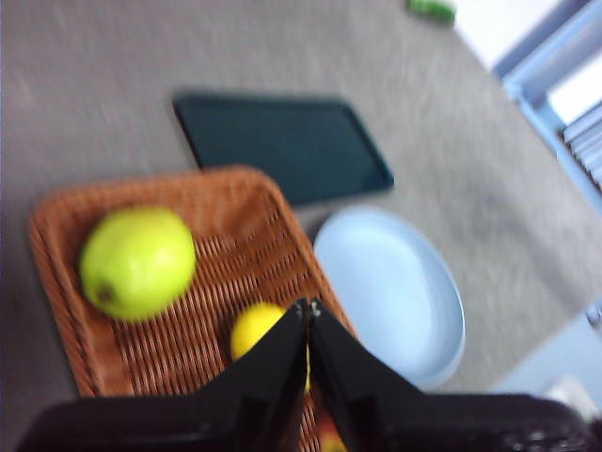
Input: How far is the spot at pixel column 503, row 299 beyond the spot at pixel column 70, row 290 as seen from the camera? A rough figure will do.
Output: Approximately 0.32m
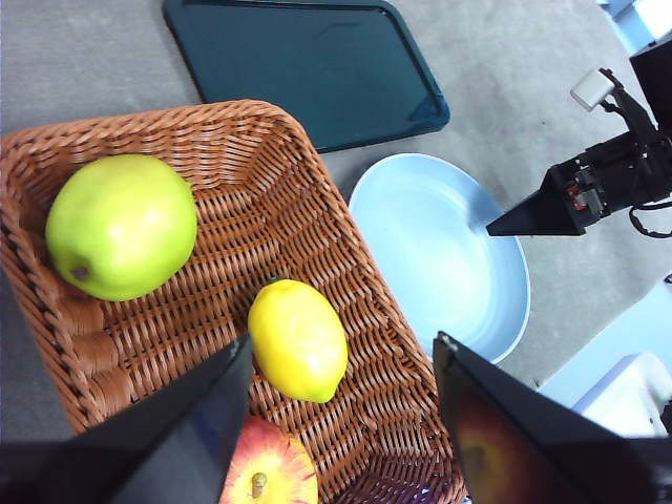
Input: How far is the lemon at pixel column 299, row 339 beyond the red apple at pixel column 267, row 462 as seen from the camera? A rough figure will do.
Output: Approximately 0.04m
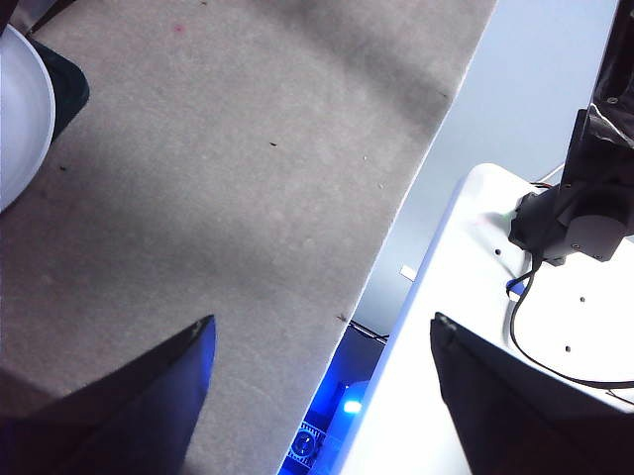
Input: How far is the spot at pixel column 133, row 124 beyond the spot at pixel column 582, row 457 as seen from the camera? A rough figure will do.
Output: Approximately 0.32m
